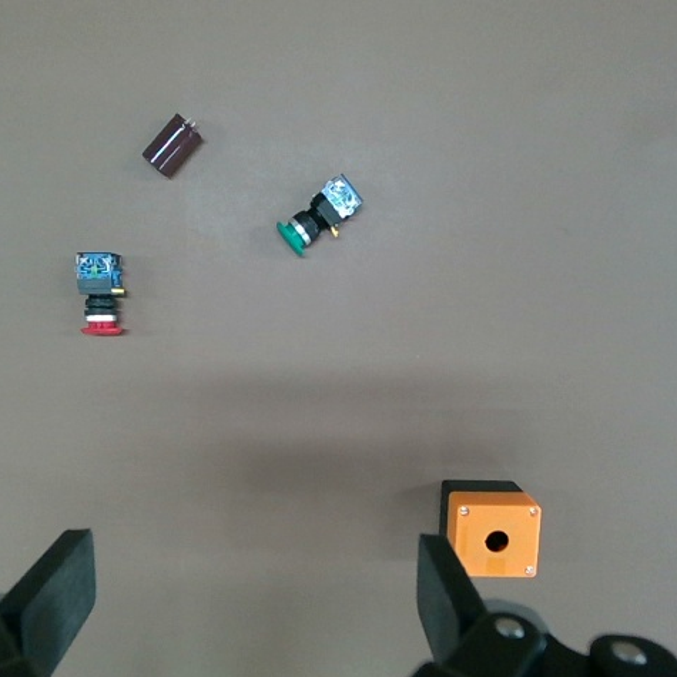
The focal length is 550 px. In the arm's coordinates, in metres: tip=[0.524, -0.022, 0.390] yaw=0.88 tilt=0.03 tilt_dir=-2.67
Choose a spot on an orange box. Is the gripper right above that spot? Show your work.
Orange box: at (488, 519)
Where the gripper would land: (294, 363)
Error right in the picture: about 0.178 m
Error up in the picture: about -0.141 m
Picture right, in the arm's axes = (cos(yaw), sin(yaw)) = (cos(0.88), sin(0.88)) = (0.637, 0.771)
Picture up, in the arm's axes = (-sin(yaw), cos(yaw)) = (-0.771, 0.637)
Move = error right * picture right + error up * picture up = 0.178 * (0.637, 0.771) + (-0.141) * (-0.771, 0.637) = (0.222, 0.047) m
Goal = tip + move = (0.524, -0.022) + (0.222, 0.047) = (0.746, 0.025) m
Distance to move = sqrt(0.222^2 + 0.047^2) = 0.227 m
Lined up (within 0.02 m)? 0.227 >= 0.02, so no
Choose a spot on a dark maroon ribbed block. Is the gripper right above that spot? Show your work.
Dark maroon ribbed block: at (174, 143)
Where the gripper would land: (294, 363)
Error right in the picture: about -0.108 m
Error up in the picture: about 0.211 m
Picture right, in the arm's axes = (cos(yaw), sin(yaw)) = (cos(0.88), sin(0.88)) = (0.637, 0.771)
Picture up, in the arm's axes = (-sin(yaw), cos(yaw)) = (-0.771, 0.637)
Move = error right * picture right + error up * picture up = -0.108 * (0.637, 0.771) + 0.211 * (-0.771, 0.637) = (-0.231, 0.051) m
Goal = tip + move = (0.524, -0.022) + (-0.231, 0.051) = (0.293, 0.029) m
Distance to move = sqrt((-0.231)^2 + 0.051^2) = 0.237 m
Lined up (within 0.02 m)? 0.237 >= 0.02, so no
